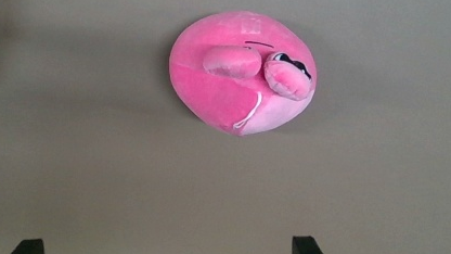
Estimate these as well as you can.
**Is the round magenta plush toy small enough across to fit a 5 in opening?
Options: No | Yes**
No

